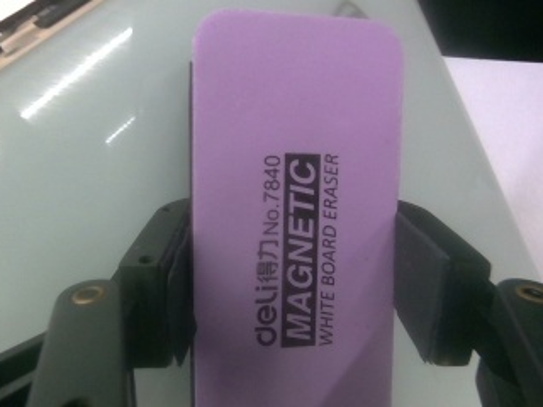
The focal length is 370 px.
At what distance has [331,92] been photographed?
8.0 cm

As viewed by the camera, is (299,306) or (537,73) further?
(537,73)

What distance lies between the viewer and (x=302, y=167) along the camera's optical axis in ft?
0.26

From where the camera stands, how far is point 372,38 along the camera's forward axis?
0.268 feet

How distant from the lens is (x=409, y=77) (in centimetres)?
14.9

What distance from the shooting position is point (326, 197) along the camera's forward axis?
3.16 inches

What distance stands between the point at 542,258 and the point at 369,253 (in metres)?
0.28

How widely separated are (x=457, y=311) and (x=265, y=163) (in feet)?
0.15

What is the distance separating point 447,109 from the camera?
16.4 cm

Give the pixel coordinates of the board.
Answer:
(21,170)

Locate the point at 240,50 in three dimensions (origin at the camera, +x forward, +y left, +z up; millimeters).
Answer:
(78, 7, 33)

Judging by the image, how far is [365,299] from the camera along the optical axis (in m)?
0.08

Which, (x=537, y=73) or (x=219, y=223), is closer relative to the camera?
(x=219, y=223)

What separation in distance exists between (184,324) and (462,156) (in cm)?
15.1

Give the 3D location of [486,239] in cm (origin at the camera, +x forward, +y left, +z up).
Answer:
(19.1, -10.9, -1.9)

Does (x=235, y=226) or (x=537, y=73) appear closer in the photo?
(x=235, y=226)

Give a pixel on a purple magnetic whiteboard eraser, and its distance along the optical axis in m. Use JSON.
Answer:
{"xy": [297, 204], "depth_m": 0.079}

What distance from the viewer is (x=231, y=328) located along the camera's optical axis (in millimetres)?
78

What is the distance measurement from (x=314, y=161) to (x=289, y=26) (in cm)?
3.0
